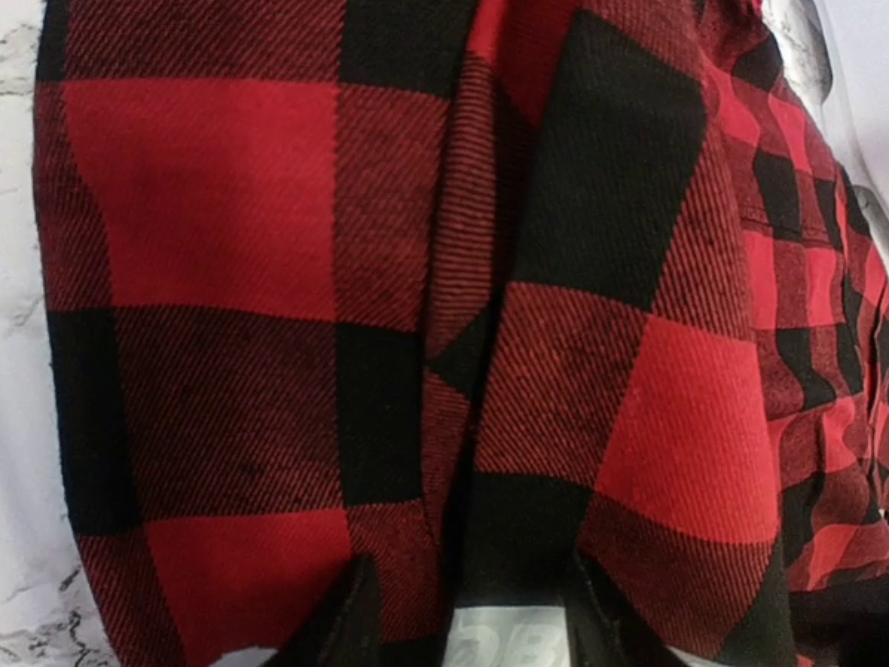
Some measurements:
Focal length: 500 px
Determine whether the gripper is lined up with the check fabric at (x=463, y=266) to a tolerance of 0.02 m.
No
How far off is the check fabric from whoever took this picture? Reply in plain English.
The camera is 0.086 m from the check fabric.
